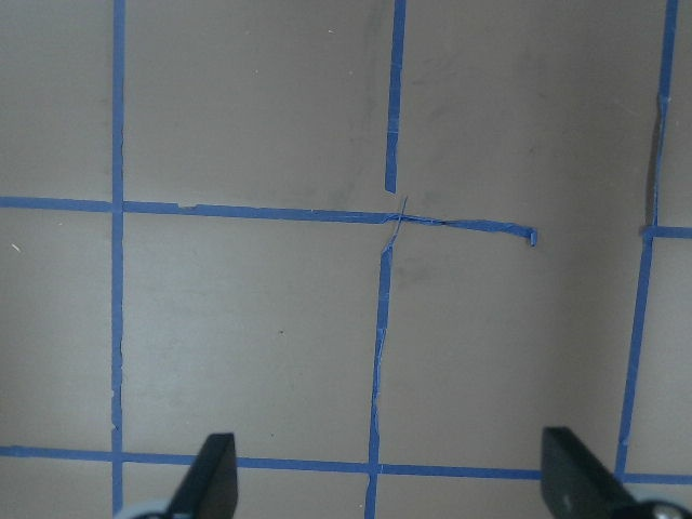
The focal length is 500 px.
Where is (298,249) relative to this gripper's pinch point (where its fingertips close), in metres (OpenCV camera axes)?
(-0.056, -0.069, 0.295)

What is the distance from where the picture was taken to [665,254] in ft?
1.497

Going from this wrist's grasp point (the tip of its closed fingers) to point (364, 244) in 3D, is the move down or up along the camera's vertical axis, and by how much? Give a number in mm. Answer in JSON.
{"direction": "up", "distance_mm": 73}

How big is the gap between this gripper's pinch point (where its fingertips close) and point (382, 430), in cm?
33.3

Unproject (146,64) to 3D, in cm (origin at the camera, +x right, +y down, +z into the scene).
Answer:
(-17.5, -17.2, 43.6)

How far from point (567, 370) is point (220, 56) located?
0.424 metres

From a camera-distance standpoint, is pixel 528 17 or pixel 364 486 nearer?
pixel 528 17

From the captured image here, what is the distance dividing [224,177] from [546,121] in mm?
289

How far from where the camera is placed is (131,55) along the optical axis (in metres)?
0.435

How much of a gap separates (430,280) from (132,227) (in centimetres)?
27.5

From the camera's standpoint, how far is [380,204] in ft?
1.480

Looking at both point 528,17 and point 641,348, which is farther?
point 641,348

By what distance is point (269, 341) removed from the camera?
466 mm

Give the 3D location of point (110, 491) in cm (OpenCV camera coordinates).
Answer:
(-22.9, 22.2, 48.3)

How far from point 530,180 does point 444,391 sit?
8.25 inches

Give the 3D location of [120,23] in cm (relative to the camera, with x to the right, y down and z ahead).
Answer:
(-19.6, -20.6, 43.2)

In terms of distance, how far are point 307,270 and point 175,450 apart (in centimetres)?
21.5

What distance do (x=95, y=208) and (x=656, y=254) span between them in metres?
0.510

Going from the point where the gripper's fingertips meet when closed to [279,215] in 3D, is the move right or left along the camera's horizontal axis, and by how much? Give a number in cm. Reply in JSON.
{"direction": "left", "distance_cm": 7.3}

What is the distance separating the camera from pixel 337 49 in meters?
0.435

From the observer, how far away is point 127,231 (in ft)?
1.488

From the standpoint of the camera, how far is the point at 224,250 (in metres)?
0.456

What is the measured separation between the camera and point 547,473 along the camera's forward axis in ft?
0.464

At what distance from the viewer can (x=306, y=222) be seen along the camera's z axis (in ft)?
1.485
